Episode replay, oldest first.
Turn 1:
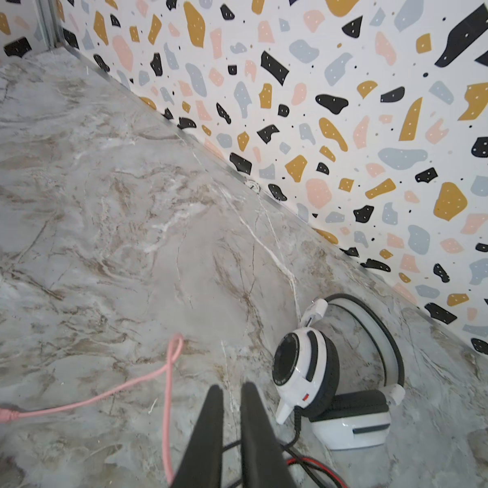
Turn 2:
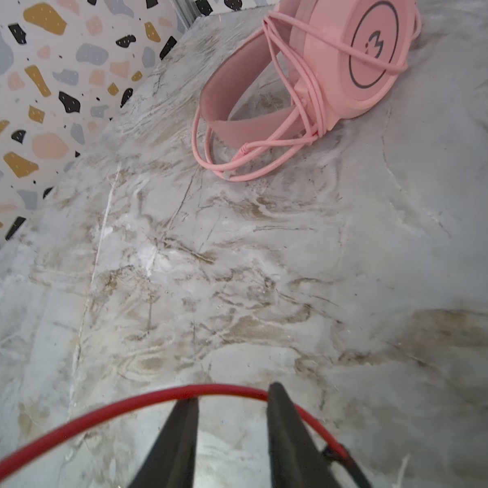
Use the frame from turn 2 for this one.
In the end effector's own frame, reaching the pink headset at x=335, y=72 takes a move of 3.1in to the right, 4.0in up and 6.8in forward.
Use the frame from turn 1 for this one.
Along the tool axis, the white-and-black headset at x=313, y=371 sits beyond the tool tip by 6.4in.
